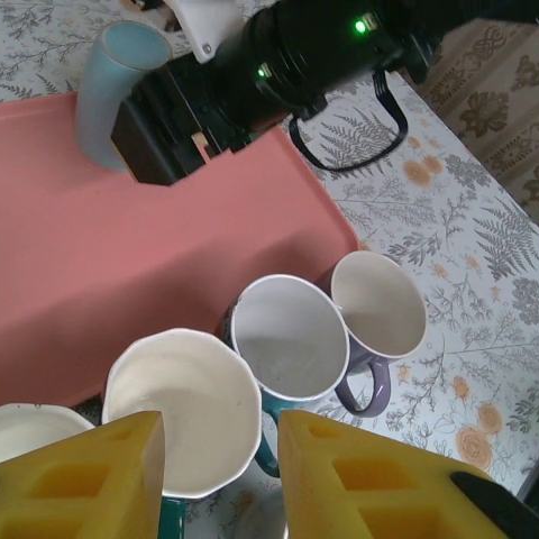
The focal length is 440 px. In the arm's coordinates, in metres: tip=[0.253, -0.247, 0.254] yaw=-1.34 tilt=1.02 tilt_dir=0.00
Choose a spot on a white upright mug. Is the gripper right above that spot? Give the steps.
White upright mug: at (182, 410)
Where the gripper would land: (103, 493)
Gap right in the picture ≈ 0.037 m
Gap up in the picture ≈ 0.043 m
Picture right, in the arm's axes = (cos(yaw), sin(yaw)) = (cos(-1.34), sin(-1.34)) = (0.229, -0.973)
Picture up, in the arm's axes = (-sin(yaw), cos(yaw)) = (0.973, 0.229)
Move = gap right * picture right + gap up * picture up = 0.037 * (0.229, -0.973) + 0.043 * (0.973, 0.229) = (0.050, -0.026) m
New position = tip + move = (0.253, -0.247) + (0.050, -0.026) = (0.303, -0.273) m
Distance to move = sqrt(0.050^2 + (-0.026)^2) = 0.056 m
Lined up (within 0.02 m)? 0.056 >= 0.02, so no
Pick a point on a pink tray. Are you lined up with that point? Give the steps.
Pink tray: at (20, 258)
Where the gripper would land: (103, 493)
Gap right in the picture ≈ -0.082 m
Gap up in the picture ≈ 0.162 m
Picture right, in the arm's axes = (cos(yaw), sin(yaw)) = (cos(-1.34), sin(-1.34)) = (0.229, -0.973)
Picture up, in the arm's axes = (-sin(yaw), cos(yaw)) = (0.973, 0.229)
Move = gap right * picture right + gap up * picture up = -0.082 * (0.229, -0.973) + 0.162 * (0.973, 0.229) = (0.139, 0.117) m
New position = tip + move = (0.253, -0.247) + (0.139, 0.117) = (0.392, -0.130) m
Distance to move = sqrt(0.139^2 + 0.117^2) = 0.182 m
Lined up (within 0.02 m)? 0.182 >= 0.02, so no
